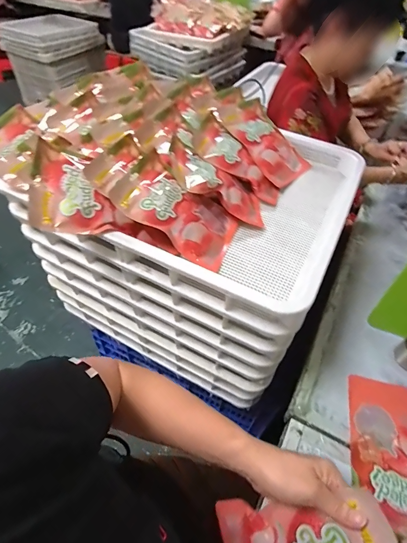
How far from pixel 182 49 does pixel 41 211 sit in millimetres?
1816

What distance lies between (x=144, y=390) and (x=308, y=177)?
56.4 cm

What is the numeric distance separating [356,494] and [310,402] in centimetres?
27.2

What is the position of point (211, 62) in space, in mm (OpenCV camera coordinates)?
(47, -1277, 1929)

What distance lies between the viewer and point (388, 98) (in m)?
1.143

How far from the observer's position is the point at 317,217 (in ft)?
2.024

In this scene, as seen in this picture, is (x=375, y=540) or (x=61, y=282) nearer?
(x=375, y=540)

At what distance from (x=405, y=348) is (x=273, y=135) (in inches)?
20.91

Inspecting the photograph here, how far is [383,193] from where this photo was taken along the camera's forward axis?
1.036 m

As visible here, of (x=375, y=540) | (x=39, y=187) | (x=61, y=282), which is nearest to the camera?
(x=375, y=540)

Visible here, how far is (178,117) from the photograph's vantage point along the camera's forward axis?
64.7 cm

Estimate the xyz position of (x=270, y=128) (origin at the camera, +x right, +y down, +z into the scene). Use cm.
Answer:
(15.4, -32.8, 72.4)

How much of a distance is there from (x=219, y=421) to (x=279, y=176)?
512 millimetres

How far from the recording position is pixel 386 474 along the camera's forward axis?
50.9 centimetres

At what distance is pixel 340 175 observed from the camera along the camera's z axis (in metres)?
0.715

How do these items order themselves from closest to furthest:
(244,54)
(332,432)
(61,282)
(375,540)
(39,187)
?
(375,540) → (39,187) → (332,432) → (61,282) → (244,54)

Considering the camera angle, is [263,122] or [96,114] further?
[263,122]

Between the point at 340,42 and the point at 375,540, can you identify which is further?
the point at 340,42

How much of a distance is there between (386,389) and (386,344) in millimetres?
123

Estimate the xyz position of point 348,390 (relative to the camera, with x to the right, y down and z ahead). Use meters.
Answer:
(0.280, 0.230, 0.610)

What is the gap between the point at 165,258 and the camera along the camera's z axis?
0.493 m

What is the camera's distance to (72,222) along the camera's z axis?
1.657ft

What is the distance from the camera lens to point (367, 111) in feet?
3.775
